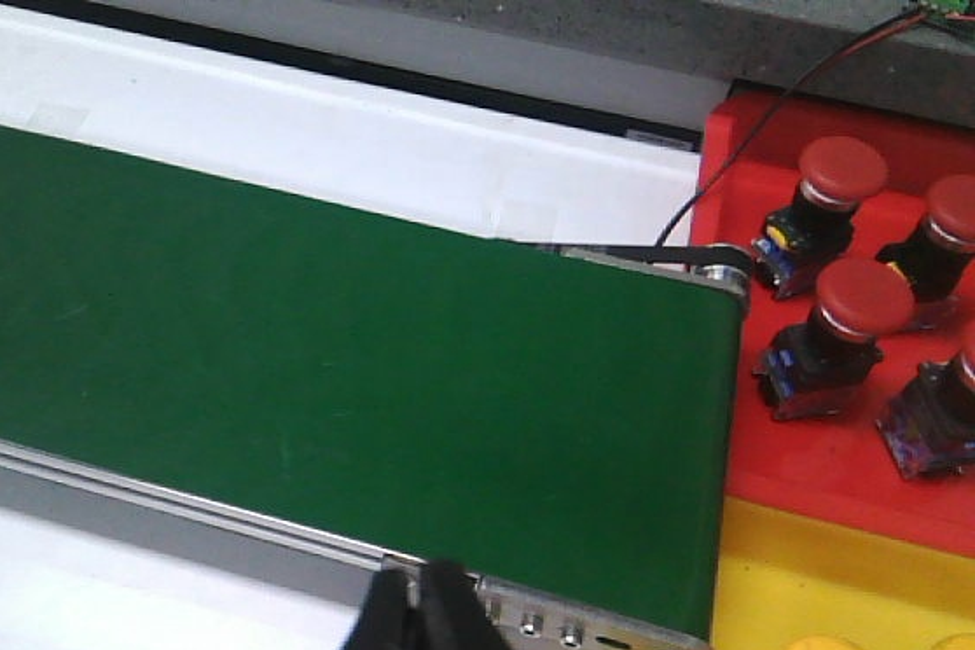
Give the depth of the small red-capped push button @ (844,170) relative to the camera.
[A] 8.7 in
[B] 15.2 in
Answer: [B] 15.2 in
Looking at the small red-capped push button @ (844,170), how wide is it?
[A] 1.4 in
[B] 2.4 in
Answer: [A] 1.4 in
